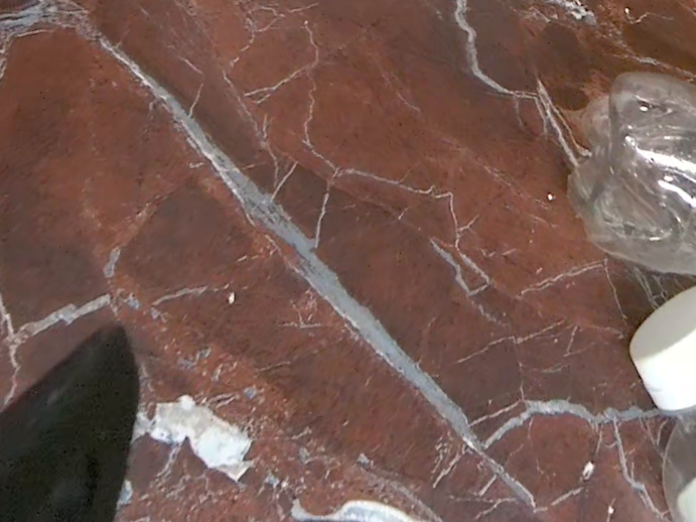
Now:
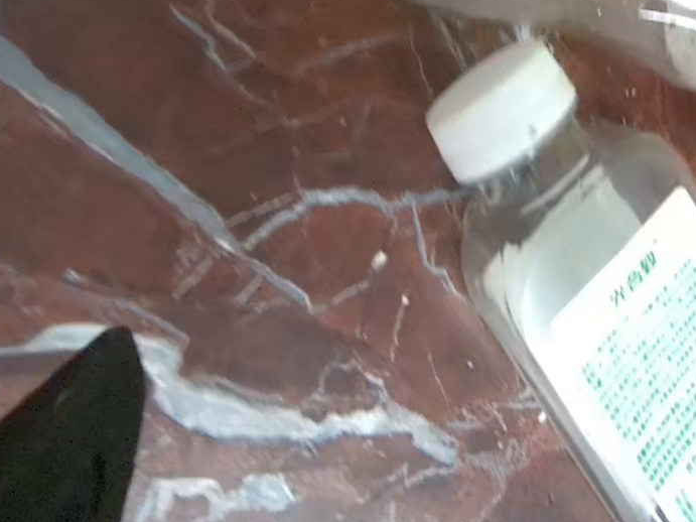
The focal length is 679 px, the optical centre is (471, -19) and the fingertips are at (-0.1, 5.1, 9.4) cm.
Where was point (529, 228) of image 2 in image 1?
out of view
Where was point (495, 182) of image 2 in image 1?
[692, 415]
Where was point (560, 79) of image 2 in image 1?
out of view
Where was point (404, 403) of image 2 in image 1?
out of view
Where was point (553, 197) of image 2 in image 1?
out of view
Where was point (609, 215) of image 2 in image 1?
out of view
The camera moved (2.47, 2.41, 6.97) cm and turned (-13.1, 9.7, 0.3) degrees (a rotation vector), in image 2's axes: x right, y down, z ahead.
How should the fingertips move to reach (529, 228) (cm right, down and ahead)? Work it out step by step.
Same point in image 1: out of view, so can't triangulate
Depth ≈ 17.0 cm
Right of the camera ≈ 1.4 cm
Down from the camera ≈ 5.8 cm
Offset = (right, down, depth) - fingertips = (1.4, 5.8, 17.0) - (-0.1, 5.1, 9.4) = (1.5, 0.7, 7.6) cm
Would the fingertips close on that exact spot? no
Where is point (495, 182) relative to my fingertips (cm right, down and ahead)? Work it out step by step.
Same point in image 1: (692, 415)
Lens distortion: small
Corrected for the turn = (692, 415) rotated by (13.1, -9.7, -0.3) degrees = (556, 209)
Shift in x = 556 - 495 = 61 px
Pixels from centre = 556 - 471 = 85 px
Depth = (focal length × move right - pixels from centre × move ahead) / shift = (679 × 2.47 - 85 × 6.97) / 61 = (1677.13 - 592.45) / 61 = 1084.68 / 61 = 17.8 cm
Right of the camera ≈ 0.6 cm
Down from the camera ≈ 5.0 cm
Offset = (right, down, depth) - fingertips = (0.6, 5.0, 17.8) - (-0.1, 5.1, 9.4) = (0.7, -0.1, 8.4) cm
Would the fingertips close on that exact spot? no
